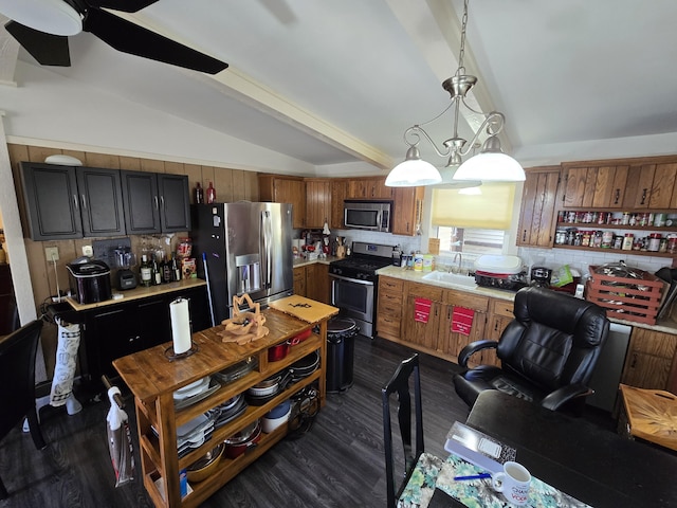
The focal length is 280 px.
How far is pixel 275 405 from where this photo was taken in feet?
6.70

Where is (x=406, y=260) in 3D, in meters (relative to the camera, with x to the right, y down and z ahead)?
(0.96, 0.10, 3.98)

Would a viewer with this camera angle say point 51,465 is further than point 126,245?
No

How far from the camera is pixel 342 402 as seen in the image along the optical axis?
8.58 feet

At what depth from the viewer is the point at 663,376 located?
2.24m

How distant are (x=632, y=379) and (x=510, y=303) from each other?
1026 mm

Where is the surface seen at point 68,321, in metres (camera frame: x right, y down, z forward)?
(-2.34, 0.58, 2.45)

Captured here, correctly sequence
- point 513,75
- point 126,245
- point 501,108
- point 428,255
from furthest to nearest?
point 428,255 > point 126,245 > point 501,108 > point 513,75

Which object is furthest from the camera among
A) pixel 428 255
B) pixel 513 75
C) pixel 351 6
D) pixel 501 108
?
pixel 428 255

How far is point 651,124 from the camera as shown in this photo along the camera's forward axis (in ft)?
7.52

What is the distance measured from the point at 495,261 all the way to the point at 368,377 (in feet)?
6.29

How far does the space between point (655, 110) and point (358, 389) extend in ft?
10.8

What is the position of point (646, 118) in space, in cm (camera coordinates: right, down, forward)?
(240, -106, 220)

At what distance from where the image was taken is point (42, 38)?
1.35 m

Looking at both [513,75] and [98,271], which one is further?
[98,271]

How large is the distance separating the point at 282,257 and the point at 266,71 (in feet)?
6.86

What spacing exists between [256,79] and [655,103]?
9.68 ft

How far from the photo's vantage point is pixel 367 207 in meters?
4.08

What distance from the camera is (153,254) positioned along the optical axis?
326cm

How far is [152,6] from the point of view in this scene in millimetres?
1682

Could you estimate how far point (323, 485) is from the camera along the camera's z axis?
1852mm

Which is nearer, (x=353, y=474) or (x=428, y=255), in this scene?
(x=353, y=474)

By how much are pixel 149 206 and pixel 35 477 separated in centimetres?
226
